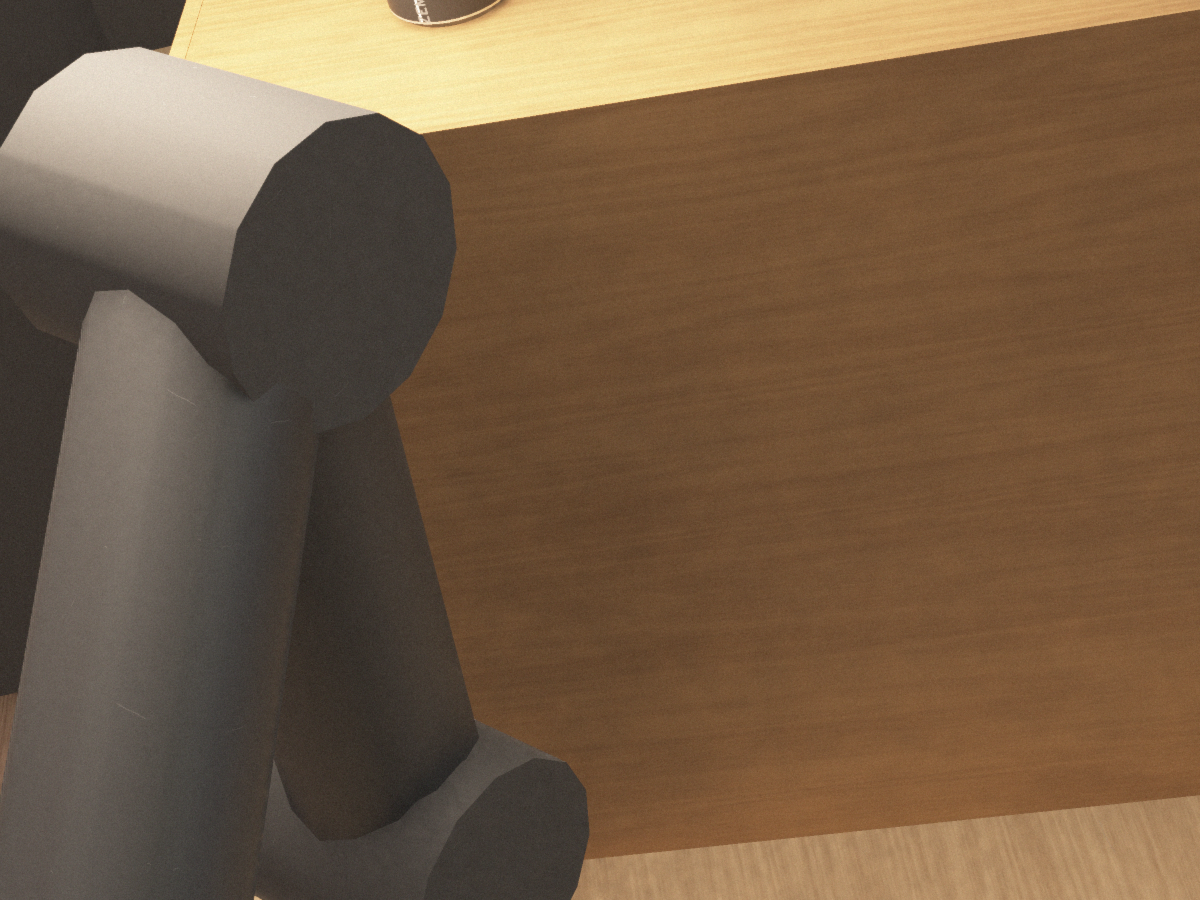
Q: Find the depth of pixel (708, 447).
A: 0.931 meters.
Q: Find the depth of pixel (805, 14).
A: 0.837 meters.
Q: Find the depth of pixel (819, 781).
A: 1.073 meters.
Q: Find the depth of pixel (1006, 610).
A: 0.990 meters.
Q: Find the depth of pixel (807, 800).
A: 1.082 meters.
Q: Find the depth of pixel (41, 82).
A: 2.005 meters.
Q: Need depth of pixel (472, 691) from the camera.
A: It's about 1.037 meters away.
